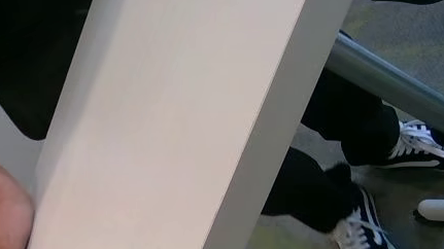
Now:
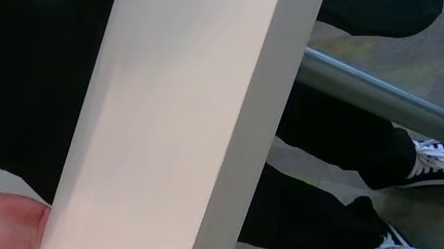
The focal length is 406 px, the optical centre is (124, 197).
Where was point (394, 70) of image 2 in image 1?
[383, 50]
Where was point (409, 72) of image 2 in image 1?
[398, 52]
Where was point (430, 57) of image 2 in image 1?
[420, 37]
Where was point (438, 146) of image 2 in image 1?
[421, 127]
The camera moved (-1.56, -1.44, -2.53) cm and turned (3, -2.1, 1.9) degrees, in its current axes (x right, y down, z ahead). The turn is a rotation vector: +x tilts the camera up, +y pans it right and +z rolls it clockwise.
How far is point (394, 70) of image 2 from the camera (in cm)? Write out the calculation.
Match in image 1: (383, 50)
Lens distortion: small
Corrected for the turn = (383, 50) rotated by (-3, 2.1, -1.9) degrees = (395, 62)
Shift in y = 62 - 70 = -8 px, too small to triangulate
Depth ≈ 104.8 cm
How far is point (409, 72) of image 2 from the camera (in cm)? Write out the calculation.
Match in image 1: (398, 52)
Lens distortion: small
Corrected for the turn = (398, 52) rotated by (-3, 2.1, -1.9) degrees = (410, 63)
Shift in y = 63 - 72 = -9 px, too small to triangulate
Depth ≈ 100.5 cm
